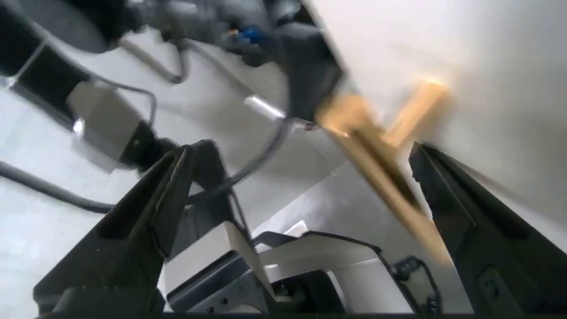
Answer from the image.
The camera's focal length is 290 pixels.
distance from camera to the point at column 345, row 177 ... 87.4 cm
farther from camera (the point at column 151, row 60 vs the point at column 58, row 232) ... The point at column 58, row 232
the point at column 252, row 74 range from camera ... 65.2 cm
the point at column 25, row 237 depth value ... 75.8 cm
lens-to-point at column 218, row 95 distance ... 65.6 cm
